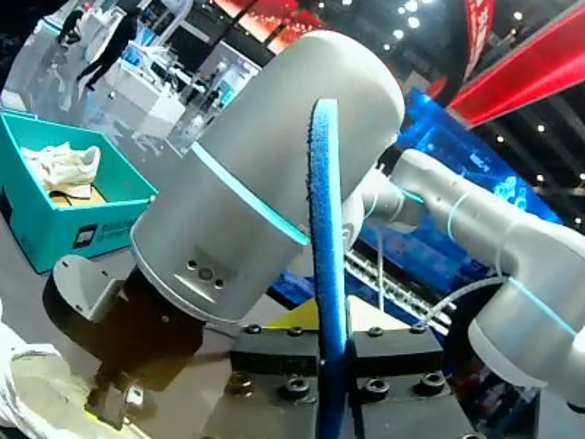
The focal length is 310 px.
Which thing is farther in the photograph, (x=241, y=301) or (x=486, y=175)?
(x=486, y=175)

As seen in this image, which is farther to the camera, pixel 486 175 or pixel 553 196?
pixel 553 196

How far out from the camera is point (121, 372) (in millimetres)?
174

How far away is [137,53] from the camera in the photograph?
401.9 centimetres

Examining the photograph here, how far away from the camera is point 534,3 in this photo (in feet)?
7.452

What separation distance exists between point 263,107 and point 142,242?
0.102 m

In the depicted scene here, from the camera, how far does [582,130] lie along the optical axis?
319.5cm

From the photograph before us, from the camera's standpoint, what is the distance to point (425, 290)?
95.24 inches

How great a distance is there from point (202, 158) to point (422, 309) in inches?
101.90

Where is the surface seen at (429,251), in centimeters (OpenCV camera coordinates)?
(109.2, 27.8, 231.4)

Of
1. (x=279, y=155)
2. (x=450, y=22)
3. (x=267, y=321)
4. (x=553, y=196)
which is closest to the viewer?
(x=279, y=155)

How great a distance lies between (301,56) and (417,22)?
217.35 inches

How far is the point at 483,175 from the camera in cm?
211.1

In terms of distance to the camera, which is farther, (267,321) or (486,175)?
(486,175)

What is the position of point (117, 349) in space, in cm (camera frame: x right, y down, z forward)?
(-12.0, 8.8, 16.9)

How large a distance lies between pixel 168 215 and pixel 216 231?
0.099 feet

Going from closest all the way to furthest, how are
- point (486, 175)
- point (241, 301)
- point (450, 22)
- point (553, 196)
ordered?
point (241, 301) → point (486, 175) → point (450, 22) → point (553, 196)

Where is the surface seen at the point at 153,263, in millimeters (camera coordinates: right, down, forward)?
(-78, 25, 160)

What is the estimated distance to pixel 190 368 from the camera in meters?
0.512

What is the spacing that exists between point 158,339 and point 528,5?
15.474 feet

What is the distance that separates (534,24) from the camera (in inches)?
100.87

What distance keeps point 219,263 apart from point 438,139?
2.400m

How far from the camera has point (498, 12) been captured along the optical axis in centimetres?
291.0
